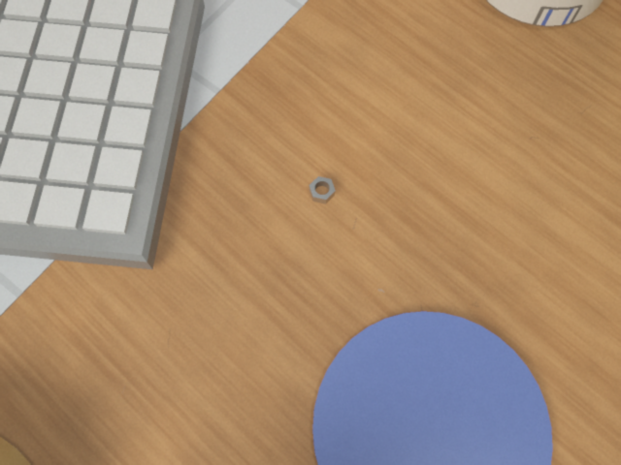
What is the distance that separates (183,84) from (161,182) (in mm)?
48

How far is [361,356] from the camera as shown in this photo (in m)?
0.24

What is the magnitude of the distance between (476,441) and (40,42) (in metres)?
0.24

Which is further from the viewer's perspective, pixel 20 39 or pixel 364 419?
pixel 20 39

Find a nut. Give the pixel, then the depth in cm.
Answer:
(324,183), 26.3 cm

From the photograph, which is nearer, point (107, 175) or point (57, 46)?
point (107, 175)

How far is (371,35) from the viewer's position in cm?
29.4

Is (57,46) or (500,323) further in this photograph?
(57,46)

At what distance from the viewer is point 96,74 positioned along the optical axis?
0.26m

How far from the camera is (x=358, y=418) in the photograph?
0.752 feet

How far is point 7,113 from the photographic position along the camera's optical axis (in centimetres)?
25.7

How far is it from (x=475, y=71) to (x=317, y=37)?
7.5 centimetres

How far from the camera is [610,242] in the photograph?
0.26 meters

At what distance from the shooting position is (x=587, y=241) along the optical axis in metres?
0.26

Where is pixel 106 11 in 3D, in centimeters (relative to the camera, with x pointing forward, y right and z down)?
(27.5, -9.0, -9.7)

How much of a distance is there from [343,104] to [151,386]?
14.4 cm

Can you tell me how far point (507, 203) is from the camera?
26.4cm

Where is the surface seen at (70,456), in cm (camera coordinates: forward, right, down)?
(22.7, -8.7, 8.1)
